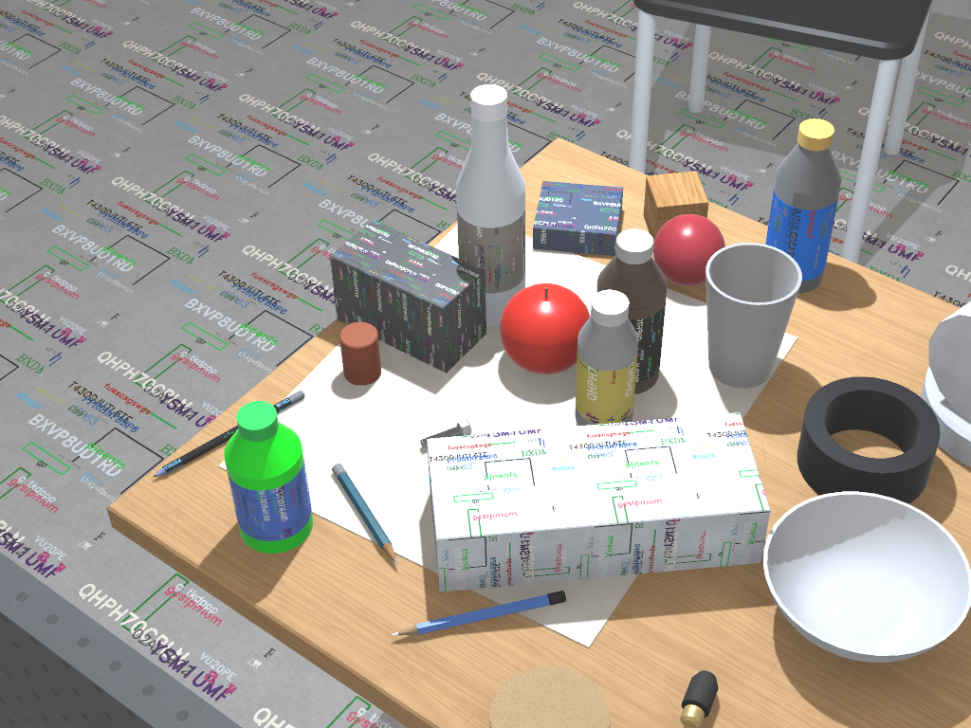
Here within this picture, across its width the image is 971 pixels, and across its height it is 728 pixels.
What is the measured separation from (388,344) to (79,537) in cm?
97.3

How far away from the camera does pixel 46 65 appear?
301.6 centimetres

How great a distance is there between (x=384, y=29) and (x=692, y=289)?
1866 mm

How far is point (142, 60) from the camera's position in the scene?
3.025 metres

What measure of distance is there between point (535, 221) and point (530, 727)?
0.540 meters

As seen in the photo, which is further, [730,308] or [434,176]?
[434,176]

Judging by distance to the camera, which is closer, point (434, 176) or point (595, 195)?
point (595, 195)

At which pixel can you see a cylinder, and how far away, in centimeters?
[360,354], 127.0 centimeters

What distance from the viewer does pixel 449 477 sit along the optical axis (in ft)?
3.721

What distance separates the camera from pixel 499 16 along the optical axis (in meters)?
3.122

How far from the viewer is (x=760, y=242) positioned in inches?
56.35

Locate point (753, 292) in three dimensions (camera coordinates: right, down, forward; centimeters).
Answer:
(23.4, -6.2, 128.7)

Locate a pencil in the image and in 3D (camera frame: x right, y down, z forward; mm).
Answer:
(364, 511), at (-97, 118, 1184)

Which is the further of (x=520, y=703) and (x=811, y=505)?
(x=811, y=505)

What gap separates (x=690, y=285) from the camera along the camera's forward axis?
4.492ft

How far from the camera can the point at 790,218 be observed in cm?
132.1

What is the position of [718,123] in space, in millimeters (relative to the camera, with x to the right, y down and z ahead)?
(446, -461, 2830)

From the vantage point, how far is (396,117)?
2864mm

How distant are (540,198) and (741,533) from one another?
45.3cm
